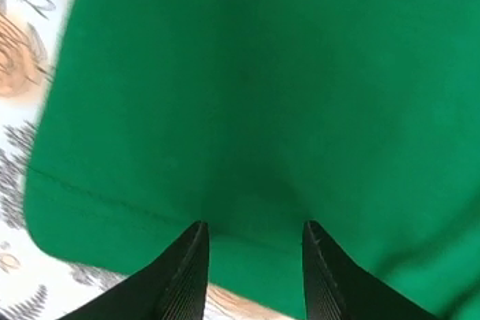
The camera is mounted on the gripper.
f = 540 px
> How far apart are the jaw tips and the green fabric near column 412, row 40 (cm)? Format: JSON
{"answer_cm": 6.6}
